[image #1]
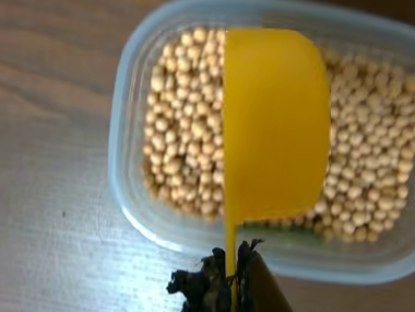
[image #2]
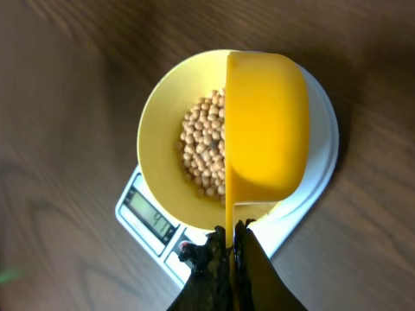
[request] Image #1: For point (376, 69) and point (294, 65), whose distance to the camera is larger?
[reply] point (376, 69)
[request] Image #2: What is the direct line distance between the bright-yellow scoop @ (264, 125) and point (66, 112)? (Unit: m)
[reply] The distance is about 0.338 metres.
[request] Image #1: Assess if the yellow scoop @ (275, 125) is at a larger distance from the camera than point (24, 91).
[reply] no
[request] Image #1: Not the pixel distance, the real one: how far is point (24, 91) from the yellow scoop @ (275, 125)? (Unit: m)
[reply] Estimated: 0.196 metres.
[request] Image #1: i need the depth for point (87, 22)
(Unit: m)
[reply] It's 0.221 metres away.
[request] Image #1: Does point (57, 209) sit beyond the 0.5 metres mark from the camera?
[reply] no
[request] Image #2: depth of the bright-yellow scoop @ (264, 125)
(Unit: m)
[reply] 0.092 metres, roughly.
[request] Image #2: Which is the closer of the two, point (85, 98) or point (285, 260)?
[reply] Pretty sure it's point (285, 260).
